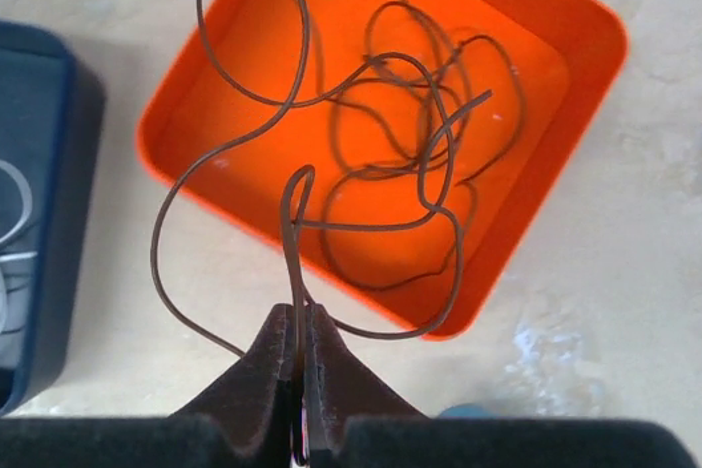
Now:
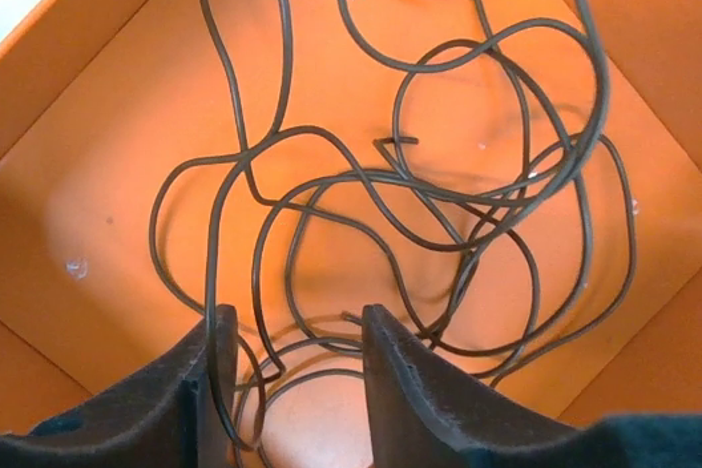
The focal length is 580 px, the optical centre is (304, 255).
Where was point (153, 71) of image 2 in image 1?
[242, 53]
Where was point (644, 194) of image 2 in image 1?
[520, 62]
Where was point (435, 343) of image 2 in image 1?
[421, 166]
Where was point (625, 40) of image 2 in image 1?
out of view
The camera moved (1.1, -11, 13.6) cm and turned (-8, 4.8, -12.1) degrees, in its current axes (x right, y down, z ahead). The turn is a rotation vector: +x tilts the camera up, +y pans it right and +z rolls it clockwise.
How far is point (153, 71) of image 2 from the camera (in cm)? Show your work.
Match in image 1: (242, 53)
Lens distortion: small
With the camera's turn undone = (242, 53) rotated by (8, -4.8, 12.1) degrees = (243, -60)
Shift in y = -60 - 71 = -131 px
Pixels from centre = -60 - 255 = -315 px
Depth = (focal length · move down - pixels from centre · move ahead) / shift = (580 · (-11) - (-315) · 13.6) / (-131) = (-6380 - (-4284)) / (-131) = -2096 / (-131) = 16.0 cm
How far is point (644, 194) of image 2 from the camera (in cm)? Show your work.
Match in image 1: (520, 62)
Lens distortion: small
With the camera's turn undone = (520, 62) rotated by (8, -4.8, 12.1) degrees = (521, 22)
Shift in y = 22 - 194 = -172 px
Pixels from centre = 22 - 255 = -233 px
Depth = (focal length · move down - pixels from centre · move ahead) / shift = (580 · (-11) - (-233) · 13.6) / (-172) = (-6380 - (-3168.8)) / (-172) = -3211.2 / (-172) = 18.7 cm
